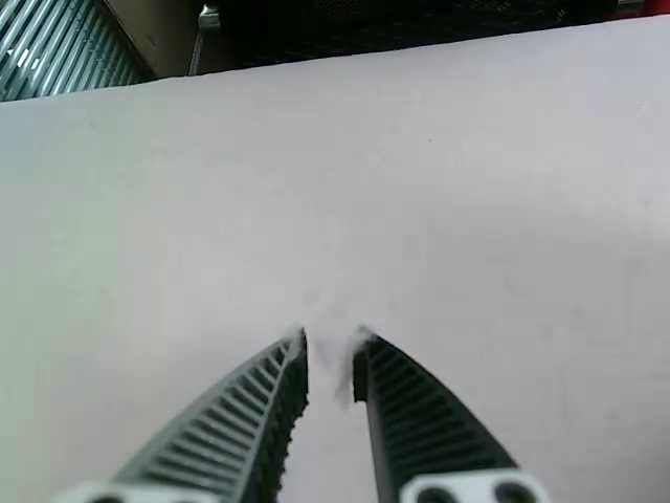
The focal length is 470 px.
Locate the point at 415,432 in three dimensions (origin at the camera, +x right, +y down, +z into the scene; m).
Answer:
(0.016, 0.035, 0.093)

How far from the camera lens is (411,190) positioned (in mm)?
257

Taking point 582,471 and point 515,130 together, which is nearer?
point 582,471

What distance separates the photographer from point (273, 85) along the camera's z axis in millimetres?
320

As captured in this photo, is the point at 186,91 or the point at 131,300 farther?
the point at 186,91

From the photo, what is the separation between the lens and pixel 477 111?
0.282m

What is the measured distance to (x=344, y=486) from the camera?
0.590 feet

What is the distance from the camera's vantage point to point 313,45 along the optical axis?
56.9 centimetres

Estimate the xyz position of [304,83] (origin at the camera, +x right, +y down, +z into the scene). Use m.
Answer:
(-0.022, -0.113, 0.317)

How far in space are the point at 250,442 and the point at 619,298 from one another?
0.184m

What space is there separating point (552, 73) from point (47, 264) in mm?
314

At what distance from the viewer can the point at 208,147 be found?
0.972ft

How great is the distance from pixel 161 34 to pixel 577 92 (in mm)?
1129

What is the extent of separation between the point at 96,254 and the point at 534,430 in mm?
231

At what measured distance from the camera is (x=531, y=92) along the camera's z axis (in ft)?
0.932

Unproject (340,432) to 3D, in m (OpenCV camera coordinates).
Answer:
(0.002, 0.072, 0.191)

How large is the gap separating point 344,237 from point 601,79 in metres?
0.184

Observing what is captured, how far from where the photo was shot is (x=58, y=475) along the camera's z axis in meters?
0.195

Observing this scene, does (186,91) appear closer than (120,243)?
No

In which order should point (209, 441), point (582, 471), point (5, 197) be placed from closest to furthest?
point (209, 441) → point (582, 471) → point (5, 197)

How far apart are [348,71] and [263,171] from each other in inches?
3.84

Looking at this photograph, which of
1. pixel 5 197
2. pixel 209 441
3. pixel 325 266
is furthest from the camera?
pixel 5 197

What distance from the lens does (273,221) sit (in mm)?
257
